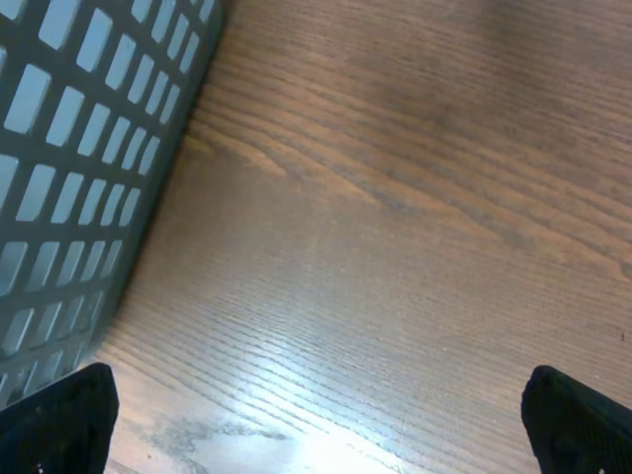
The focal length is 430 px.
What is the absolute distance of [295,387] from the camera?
0.314m

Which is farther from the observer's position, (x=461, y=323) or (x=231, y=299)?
(x=231, y=299)

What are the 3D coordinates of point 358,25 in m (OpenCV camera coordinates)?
(0.032, -0.158, 0.319)

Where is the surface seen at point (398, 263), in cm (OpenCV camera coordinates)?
(5.9, 1.9, 30.8)

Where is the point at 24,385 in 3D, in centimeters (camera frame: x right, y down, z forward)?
(-16.8, 8.6, 24.4)

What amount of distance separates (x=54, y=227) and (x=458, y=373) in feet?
0.874

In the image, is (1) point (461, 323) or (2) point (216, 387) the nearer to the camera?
(1) point (461, 323)

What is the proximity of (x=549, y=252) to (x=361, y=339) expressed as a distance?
0.474ft

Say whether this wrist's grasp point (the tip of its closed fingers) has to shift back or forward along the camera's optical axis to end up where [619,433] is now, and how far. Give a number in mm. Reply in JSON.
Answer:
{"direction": "back", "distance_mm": 29}

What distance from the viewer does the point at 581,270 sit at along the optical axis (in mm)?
291

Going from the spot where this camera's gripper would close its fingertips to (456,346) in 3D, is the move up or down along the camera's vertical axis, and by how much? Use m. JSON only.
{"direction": "down", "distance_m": 0.043}

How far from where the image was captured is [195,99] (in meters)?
0.334

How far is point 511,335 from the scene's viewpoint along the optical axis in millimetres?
295

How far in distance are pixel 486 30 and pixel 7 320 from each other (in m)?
0.346

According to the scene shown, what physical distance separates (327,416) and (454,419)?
90 mm

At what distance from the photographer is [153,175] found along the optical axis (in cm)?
30.4

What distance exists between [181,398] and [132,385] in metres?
0.041

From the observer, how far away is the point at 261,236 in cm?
32.2

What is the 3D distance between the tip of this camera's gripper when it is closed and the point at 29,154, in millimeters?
162

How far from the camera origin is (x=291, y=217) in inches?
12.59

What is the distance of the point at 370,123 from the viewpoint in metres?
0.315

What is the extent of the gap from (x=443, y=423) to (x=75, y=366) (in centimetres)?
26.5

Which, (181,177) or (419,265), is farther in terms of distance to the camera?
(181,177)

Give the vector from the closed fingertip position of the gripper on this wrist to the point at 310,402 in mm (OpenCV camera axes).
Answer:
(-4, 87, 217)

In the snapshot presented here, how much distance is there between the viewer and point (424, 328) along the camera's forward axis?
30.3cm
